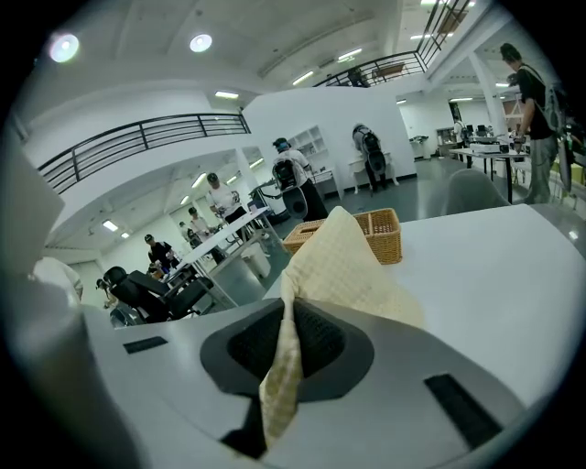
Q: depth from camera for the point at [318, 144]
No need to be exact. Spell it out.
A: three hundred twelve centimetres
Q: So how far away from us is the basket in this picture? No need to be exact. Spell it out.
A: twenty-six centimetres
